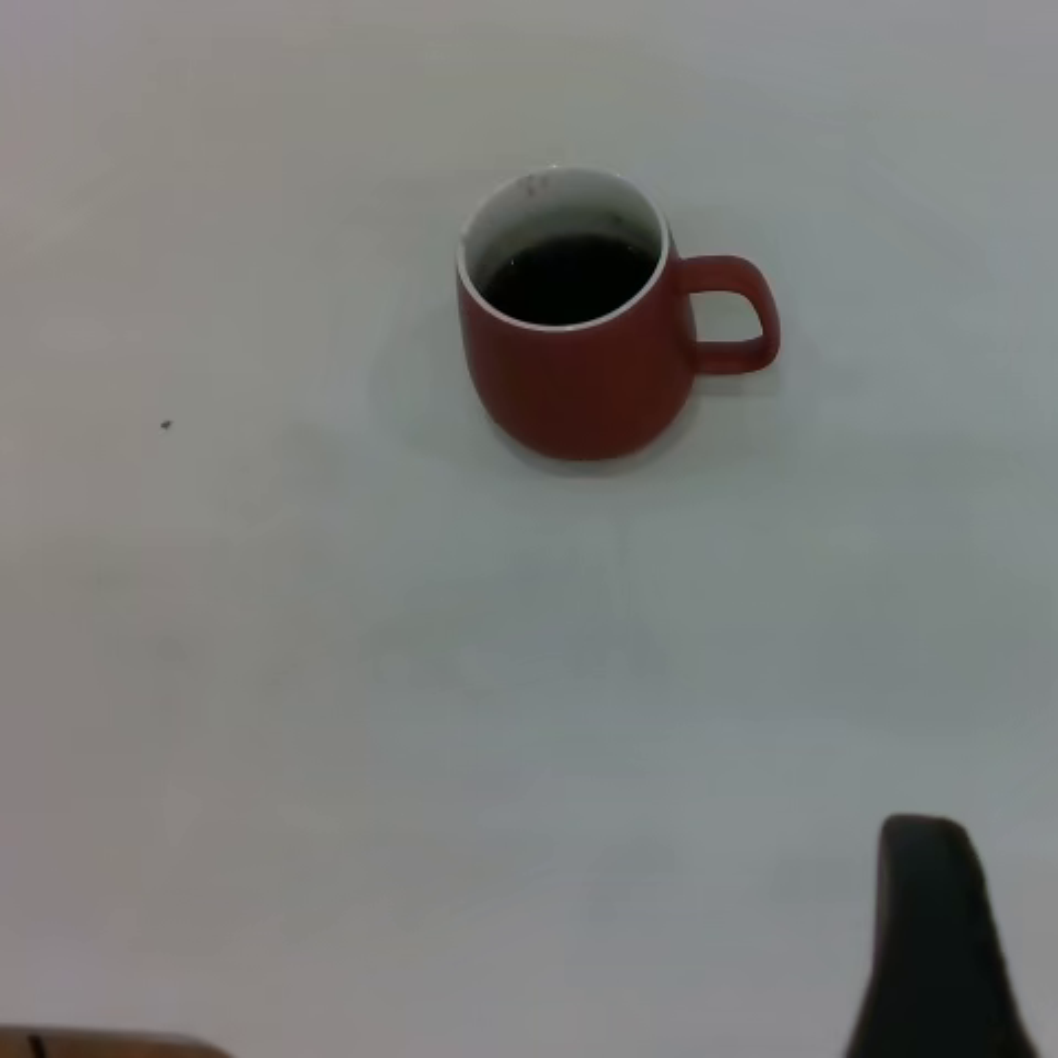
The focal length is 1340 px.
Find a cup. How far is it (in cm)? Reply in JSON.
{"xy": [580, 391], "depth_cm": 51.7}
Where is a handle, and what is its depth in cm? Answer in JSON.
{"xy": [702, 274], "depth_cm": 53.0}
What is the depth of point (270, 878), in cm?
48.3
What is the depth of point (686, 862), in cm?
48.4
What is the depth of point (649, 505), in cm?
55.8
